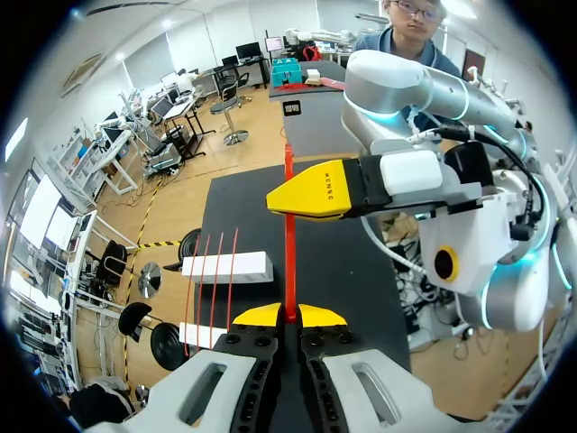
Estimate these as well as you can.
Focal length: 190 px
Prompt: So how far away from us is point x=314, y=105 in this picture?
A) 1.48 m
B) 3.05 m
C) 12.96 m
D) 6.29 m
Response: A

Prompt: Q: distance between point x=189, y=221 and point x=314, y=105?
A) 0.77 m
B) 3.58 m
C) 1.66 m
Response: C

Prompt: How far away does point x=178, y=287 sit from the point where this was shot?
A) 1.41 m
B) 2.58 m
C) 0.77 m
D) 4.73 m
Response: A

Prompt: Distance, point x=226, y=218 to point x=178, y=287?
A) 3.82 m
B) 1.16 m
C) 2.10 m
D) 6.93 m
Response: B

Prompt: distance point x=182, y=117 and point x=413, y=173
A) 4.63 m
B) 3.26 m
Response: A

